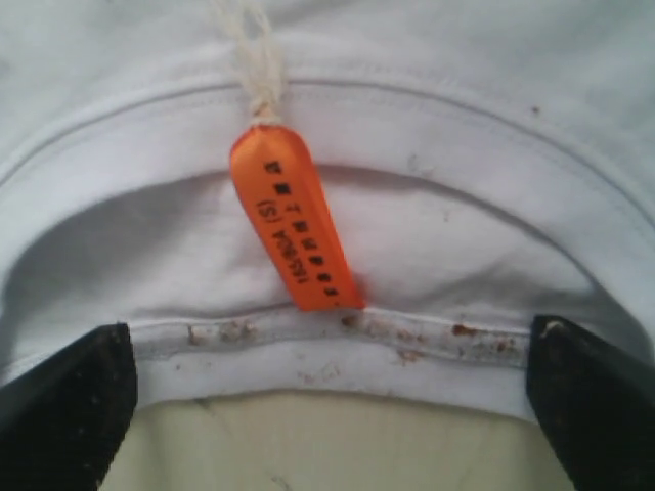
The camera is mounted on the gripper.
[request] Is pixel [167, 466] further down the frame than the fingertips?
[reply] Yes.
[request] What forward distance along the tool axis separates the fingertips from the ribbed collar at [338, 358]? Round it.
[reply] Around 1 centimeter.
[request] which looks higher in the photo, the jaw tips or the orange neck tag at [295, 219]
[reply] The orange neck tag at [295, 219] is higher in the photo.
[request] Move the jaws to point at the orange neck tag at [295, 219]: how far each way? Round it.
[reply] Left 1 centimeter / up 4 centimeters.
